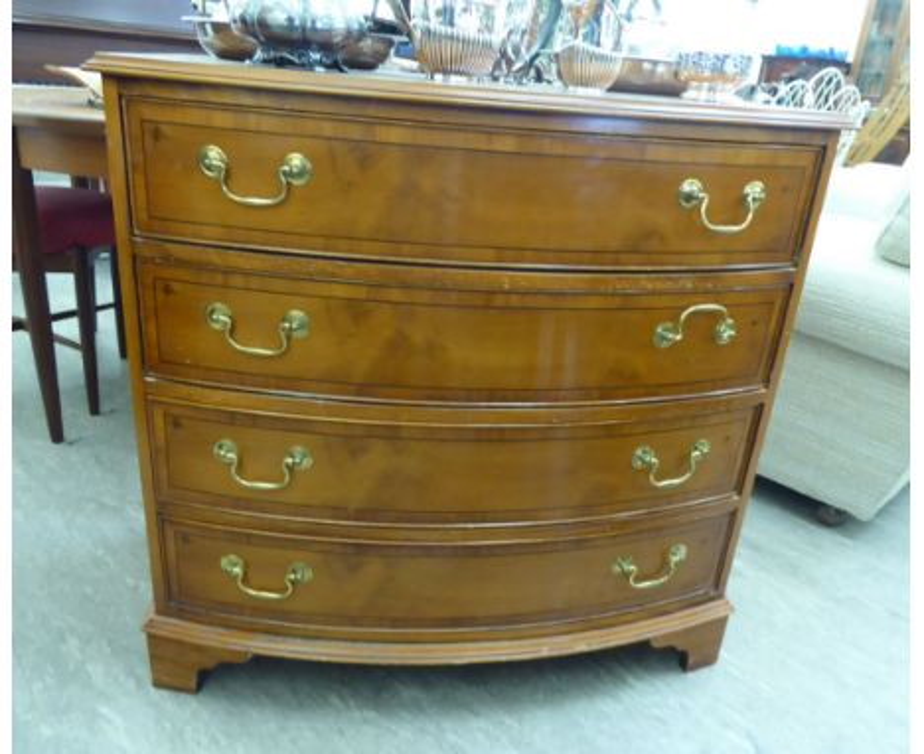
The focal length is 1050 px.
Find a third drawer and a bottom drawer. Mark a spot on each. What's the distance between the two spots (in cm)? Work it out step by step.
Third drawer: pixel (445, 456), depth ≈ 122.1 cm
Bottom drawer: pixel (435, 579), depth ≈ 129.5 cm
Offset across the image ≈ 15.8 cm
Depth offset = 129.5 − 122.1 = 7.4 cm
Straight-line distance = √(offset across the image² + depth offset²) = √(15.8² + 7.4²) = 17.4 cm
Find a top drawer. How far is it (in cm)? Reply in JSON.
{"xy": [462, 188], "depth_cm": 109.3}
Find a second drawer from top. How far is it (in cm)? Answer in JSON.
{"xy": [459, 330], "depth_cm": 115.6}
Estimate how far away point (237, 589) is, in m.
1.297
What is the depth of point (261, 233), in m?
1.102
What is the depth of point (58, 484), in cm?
180.8
